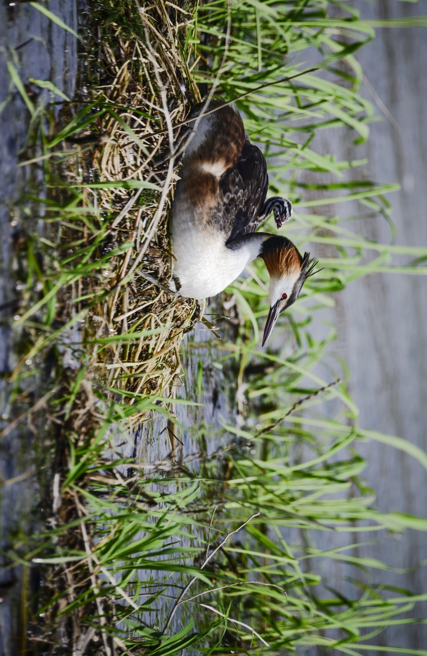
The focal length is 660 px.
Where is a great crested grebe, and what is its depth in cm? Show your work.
Location: (229, 216)
Opposite edges: (199, 104), (262, 344)
Size in pixels = sqrt((262 - 199)^2 + (344 - 104)^2) = 248 px
True size ≈ 31.0 cm
Depth = focal length * true size / size in pixels = 660 * 31.0 / 248 = 82.5 cm
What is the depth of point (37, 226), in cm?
66.7
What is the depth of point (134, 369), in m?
0.768
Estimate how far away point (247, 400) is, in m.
1.078
